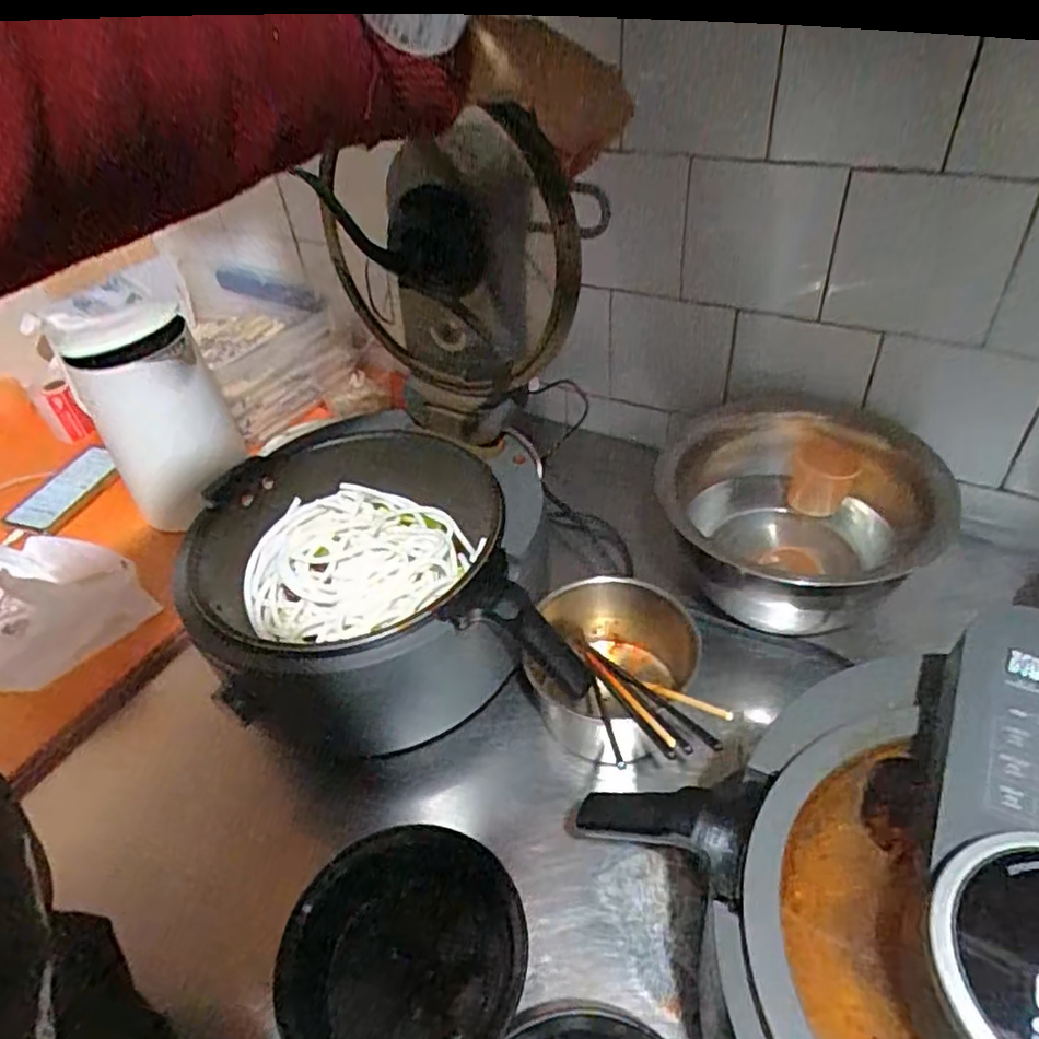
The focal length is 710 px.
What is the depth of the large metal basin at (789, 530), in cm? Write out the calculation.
Endpoints: (656, 500), (961, 500)
Real size ~ 29.7 cm
Apparent size = 961 - 656 = 305 px
Depth = focal length * real size / apparent size = 710 * 29.7 / 305 = 69.1 cm
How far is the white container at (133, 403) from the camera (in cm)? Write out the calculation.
Endpoints: (77, 315), (184, 532)
Real size ~ 28.1 cm
Apparent size = sqrt((184 - 77)**2 + (532 - 315)**2) = 242 px
Depth = focal length * real size / apparent size = 710 * 28.1 / 242 = 82.4 cm
